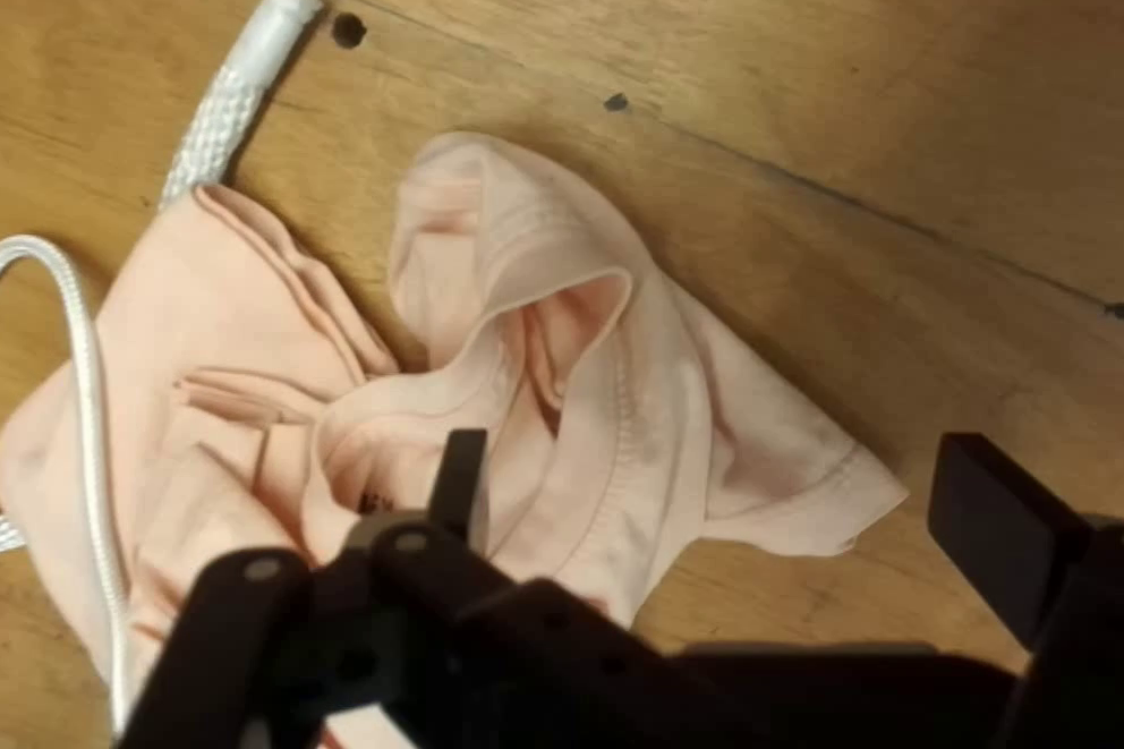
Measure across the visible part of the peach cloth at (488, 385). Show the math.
Physical size ≈ 19.5 cm
Edge pixels: (108, 431), (754, 353)
Size in the image = √((754 - 108)² + (431 - 353)²) = 651 px
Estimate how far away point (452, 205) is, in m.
0.204
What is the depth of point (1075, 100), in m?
0.206
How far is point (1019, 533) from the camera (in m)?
0.131
